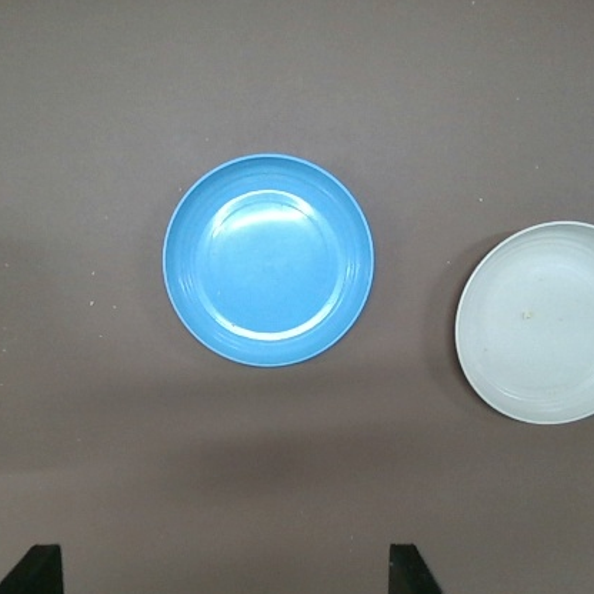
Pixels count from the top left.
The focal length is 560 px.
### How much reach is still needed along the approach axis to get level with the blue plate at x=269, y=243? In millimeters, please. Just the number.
386

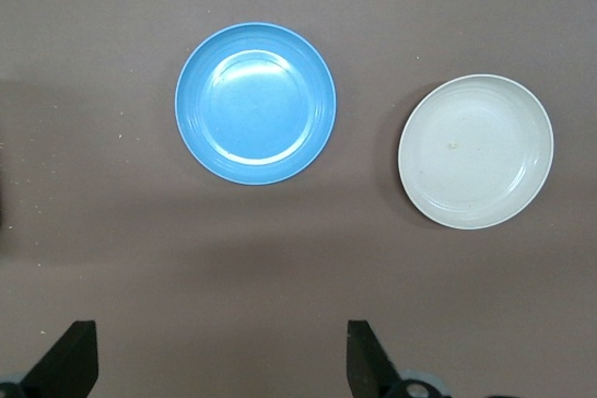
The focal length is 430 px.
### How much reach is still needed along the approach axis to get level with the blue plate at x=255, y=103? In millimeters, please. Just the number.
388

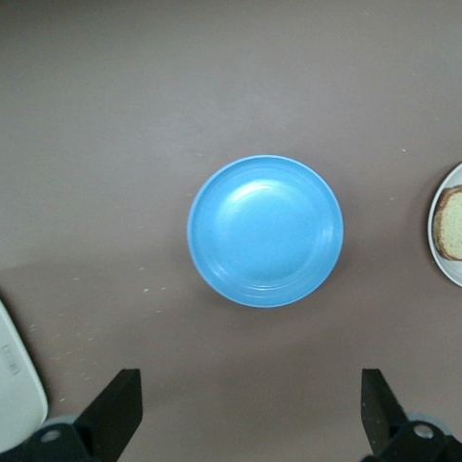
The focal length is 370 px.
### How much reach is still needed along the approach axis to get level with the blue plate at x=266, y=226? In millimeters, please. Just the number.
338

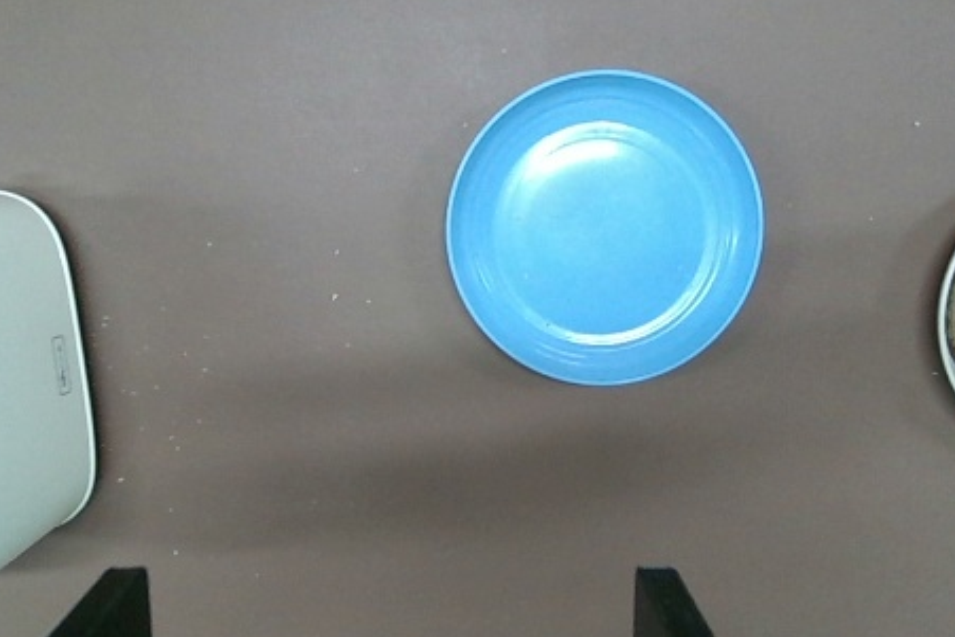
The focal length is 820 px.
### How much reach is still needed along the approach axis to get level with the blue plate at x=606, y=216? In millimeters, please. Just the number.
377

